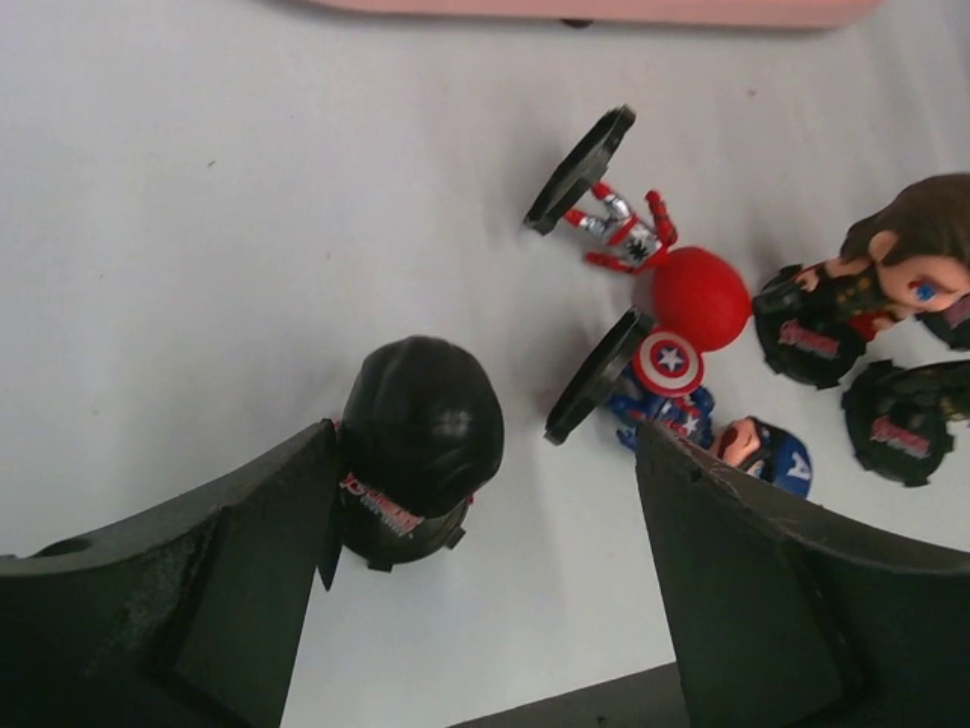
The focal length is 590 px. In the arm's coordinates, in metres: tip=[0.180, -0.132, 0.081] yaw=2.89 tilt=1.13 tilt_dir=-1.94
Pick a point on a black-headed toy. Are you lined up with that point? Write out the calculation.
Black-headed toy: pixel (422, 440)
Going straight down, the gripper lands at: (482, 438)
Error right in the image ≈ -0.017 m
Error up in the image ≈ -0.002 m
Image right, in the arm's axes = (cos(yaw), sin(yaw)) = (cos(2.89), sin(2.89)) = (-0.969, 0.249)
Image up, in the arm's axes = (-sin(yaw), cos(yaw)) = (-0.249, -0.969)
Move = error right × image right + error up × image up = -0.017 × (-0.969, 0.249) + (-0.002) × (-0.249, -0.969) = (0.017, -0.002) m
Target = tip + move = (0.180, -0.132) + (0.017, -0.002) = (0.197, -0.134) m
Distance to move = √(0.017² + (-0.002)²) = 0.017 m
Lined up (within 0.02 m)? 0.017 < 0.02, so yes
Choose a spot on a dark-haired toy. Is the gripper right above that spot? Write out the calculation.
Dark-haired toy: pixel (902, 266)
Going straight down, the gripper lands at: (482, 438)
Error right in the image ≈ 0.153 m
Error up in the image ≈ 0.065 m
Image right, in the arm's axes = (cos(yaw), sin(yaw)) = (cos(2.89), sin(2.89)) = (-0.969, 0.249)
Image up, in the arm's axes = (-sin(yaw), cos(yaw)) = (-0.249, -0.969)
Move = error right × image right + error up × image up = 0.153 × (-0.969, 0.249) + 0.065 × (-0.249, -0.969) = (-0.164, -0.025) m
Target = tip + move = (0.180, -0.132) + (-0.164, -0.025) = (0.016, -0.157) m
Distance to move = √((-0.164)² + (-0.025)²) = 0.166 m
Lined up (within 0.02 m)? 0.166 ≥ 0.02, so no
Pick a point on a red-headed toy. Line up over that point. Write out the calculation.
Red-headed toy: pixel (700, 296)
Going straight down, the gripper lands at: (482, 438)
Error right in the image ≈ 0.097 m
Error up in the image ≈ 0.062 m
Image right, in the arm's axes = (cos(yaw), sin(yaw)) = (cos(2.89), sin(2.89)) = (-0.969, 0.249)
Image up, in the arm's axes = (-sin(yaw), cos(yaw)) = (-0.249, -0.969)
Move = error right × image right + error up × image up = 0.097 × (-0.969, 0.249) + 0.062 × (-0.249, -0.969) = (-0.109, -0.036) m
Target = tip + move = (0.180, -0.132) + (-0.109, -0.036) = (0.071, -0.168) m
Distance to move = √((-0.109)² + (-0.036)²) = 0.115 m
Lined up already (within 0.02 m)? 0.115 ≥ 0.02, so no
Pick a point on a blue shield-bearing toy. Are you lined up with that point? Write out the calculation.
Blue shield-bearing toy: pixel (667, 387)
Going straight down, the gripper lands at: (482, 438)
Error right in the image ≈ 0.080 m
Error up in the image ≈ 0.027 m
Image right, in the arm's axes = (cos(yaw), sin(yaw)) = (cos(2.89), sin(2.89)) = (-0.969, 0.249)
Image up, in the arm's axes = (-sin(yaw), cos(yaw)) = (-0.249, -0.969)
Move = error right × image right + error up × image up = 0.080 × (-0.969, 0.249) + 0.027 × (-0.249, -0.969) = (-0.084, -0.006) m
Target = tip + move = (0.180, -0.132) + (-0.084, -0.006) = (0.096, -0.138) m
Distance to move = √((-0.084)² + (-0.006)²) = 0.084 m
Lined up (within 0.02 m)? 0.084 ≥ 0.02, so no
